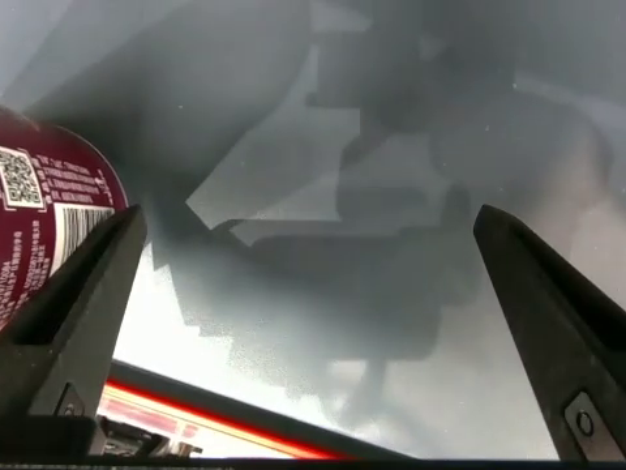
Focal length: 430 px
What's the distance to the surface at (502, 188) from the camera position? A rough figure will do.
0.15 meters from the camera.
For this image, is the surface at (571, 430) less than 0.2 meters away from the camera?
yes
